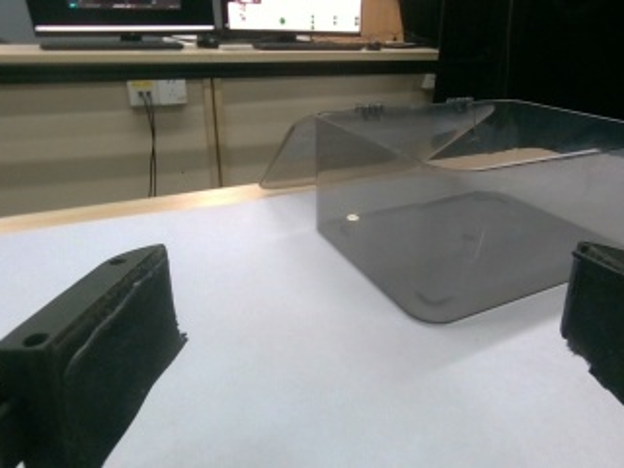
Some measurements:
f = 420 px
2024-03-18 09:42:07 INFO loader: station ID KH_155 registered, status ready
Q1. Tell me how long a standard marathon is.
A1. A standard marathon is about 42.2 kilometres long.

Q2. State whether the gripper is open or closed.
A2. Open

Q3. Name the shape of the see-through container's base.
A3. Rectangular with rounded corners

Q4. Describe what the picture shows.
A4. A clear, smoky grey box with its hinged lid open sits on a white surface between two dark gripper fingers, with screens on a desk in the background.

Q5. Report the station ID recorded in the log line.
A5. The station ID is KH_155.

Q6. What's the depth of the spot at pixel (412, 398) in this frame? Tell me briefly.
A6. Looking through the camera, the spot at pixel (412, 398) is about 20.2 cm away.

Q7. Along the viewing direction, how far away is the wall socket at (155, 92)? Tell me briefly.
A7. The camera sees the wall socket at (155, 92) at a depth of 130.4 cm.

